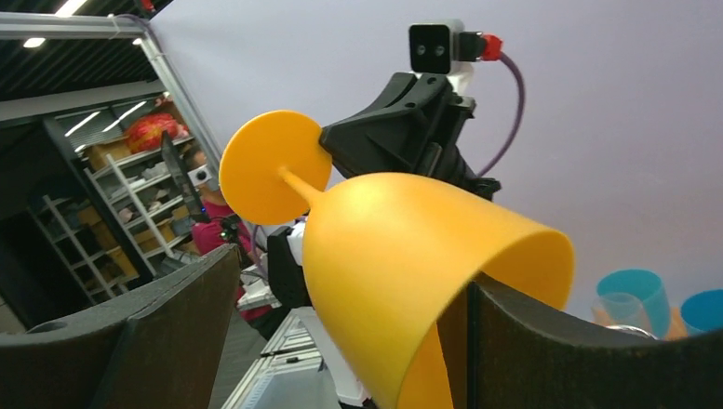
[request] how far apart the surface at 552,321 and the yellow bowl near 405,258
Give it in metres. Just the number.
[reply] 0.050
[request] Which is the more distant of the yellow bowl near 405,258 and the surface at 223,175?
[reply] surface at 223,175
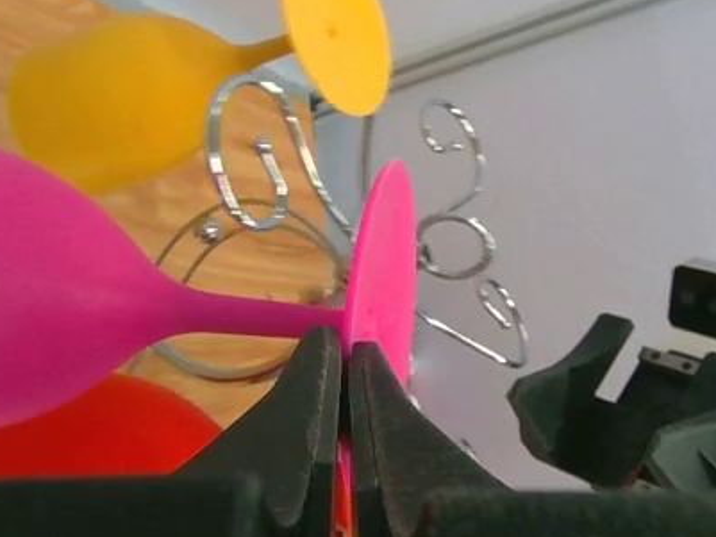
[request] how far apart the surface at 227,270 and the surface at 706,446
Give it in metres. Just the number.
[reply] 0.507
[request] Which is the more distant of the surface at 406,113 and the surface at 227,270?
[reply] surface at 406,113
